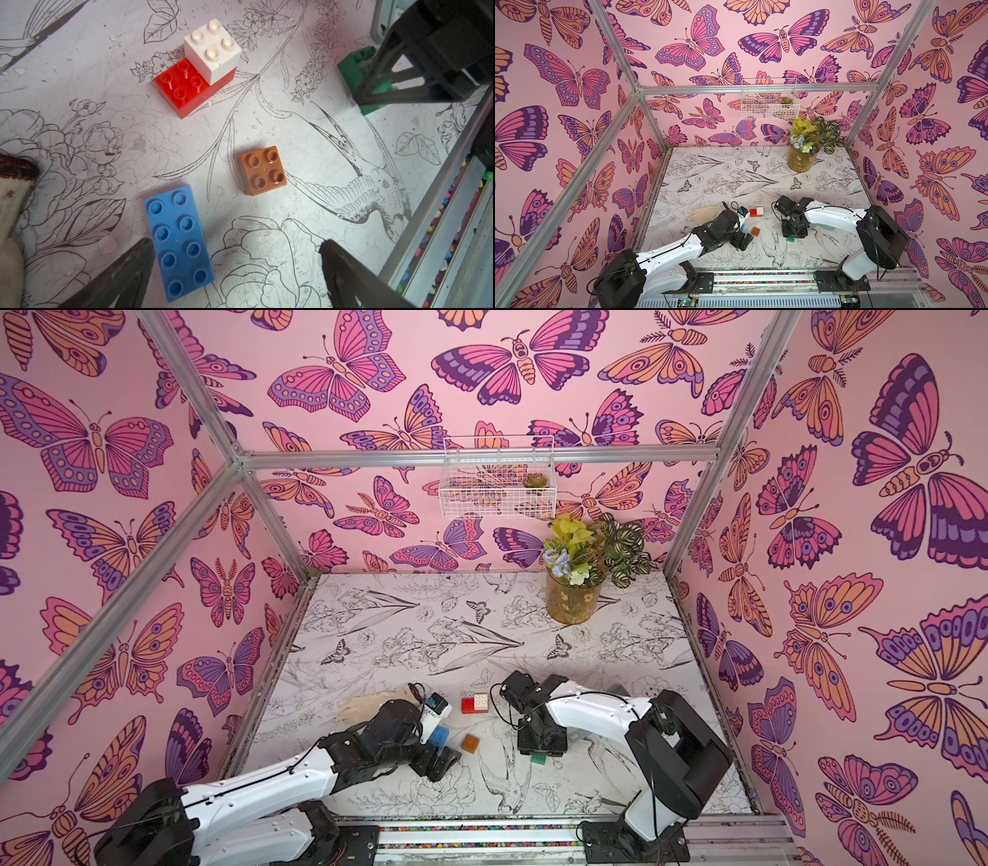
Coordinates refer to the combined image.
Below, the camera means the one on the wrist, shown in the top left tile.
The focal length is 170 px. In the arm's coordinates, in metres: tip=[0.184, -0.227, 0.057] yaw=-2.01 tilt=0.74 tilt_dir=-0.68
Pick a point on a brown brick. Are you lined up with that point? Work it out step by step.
Brown brick: pixel (263, 171)
Going straight down, the gripper lands at: (225, 231)
Offset right in the image ≈ 0.028 m
Offset up in the image ≈ 0.045 m
Image right, in the arm's axes = (cos(yaw), sin(yaw)) = (cos(-2.01), sin(-2.01)) = (-0.425, -0.905)
Image up, in the arm's axes = (-sin(yaw), cos(yaw)) = (0.905, -0.425)
Move = offset right × image right + offset up × image up = 0.028 × (-0.425, -0.905) + 0.045 × (0.905, -0.425) = (0.029, -0.044) m
Target = tip + move = (0.184, -0.227) + (0.029, -0.044) = (0.213, -0.271) m
Length of the move = √(0.029² + (-0.044)²) = 0.053 m
Lined up (within 0.02 m)? 0.053 ≥ 0.02, so no
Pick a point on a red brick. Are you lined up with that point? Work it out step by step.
Red brick: pixel (184, 90)
Going straight down, the gripper lands at: (225, 231)
Offset right in the image ≈ -0.039 m
Offset up in the image ≈ 0.103 m
Image right, in the arm's axes = (cos(yaw), sin(yaw)) = (cos(-2.01), sin(-2.01)) = (-0.425, -0.905)
Image up, in the arm's axes = (-sin(yaw), cos(yaw)) = (0.905, -0.425)
Move = offset right × image right + offset up × image up = -0.039 × (-0.425, -0.905) + 0.103 × (0.905, -0.425) = (0.110, -0.008) m
Target = tip + move = (0.184, -0.227) + (0.110, -0.008) = (0.294, -0.235) m
Length of the move = √(0.110² + (-0.008)²) = 0.110 m
Lined up (within 0.02 m)? 0.110 ≥ 0.02, so no
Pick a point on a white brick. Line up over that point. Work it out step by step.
White brick: pixel (213, 50)
Going straight down, the gripper lands at: (225, 231)
Offset right in the image ≈ -0.017 m
Offset up in the image ≈ 0.125 m
Image right, in the arm's axes = (cos(yaw), sin(yaw)) = (cos(-2.01), sin(-2.01)) = (-0.425, -0.905)
Image up, in the arm's axes = (-sin(yaw), cos(yaw)) = (0.905, -0.425)
Move = offset right × image right + offset up × image up = -0.017 × (-0.425, -0.905) + 0.125 × (0.905, -0.425) = (0.120, -0.038) m
Target = tip + move = (0.184, -0.227) + (0.120, -0.038) = (0.304, -0.265) m
Length of the move = √(0.120² + (-0.038)²) = 0.126 m
Lined up to begin with (within 0.02 m)? 0.126 ≥ 0.02, so no
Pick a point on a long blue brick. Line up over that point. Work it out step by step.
Long blue brick: pixel (178, 245)
Going straight down, the gripper lands at: (225, 231)
Offset right in the image ≈ -0.035 m
Offset up in the image ≈ -0.004 m
Image right, in the arm's axes = (cos(yaw), sin(yaw)) = (cos(-2.01), sin(-2.01)) = (-0.425, -0.905)
Image up, in the arm's axes = (-sin(yaw), cos(yaw)) = (0.905, -0.425)
Move = offset right × image right + offset up × image up = -0.035 × (-0.425, -0.905) + (-0.004) × (0.905, -0.425) = (0.011, 0.033) m
Target = tip + move = (0.184, -0.227) + (0.011, 0.033) = (0.195, -0.194) m
Length of the move = √(0.011² + 0.033²) = 0.035 m
Lined up to begin with (within 0.02 m)? 0.035 ≥ 0.02, so no
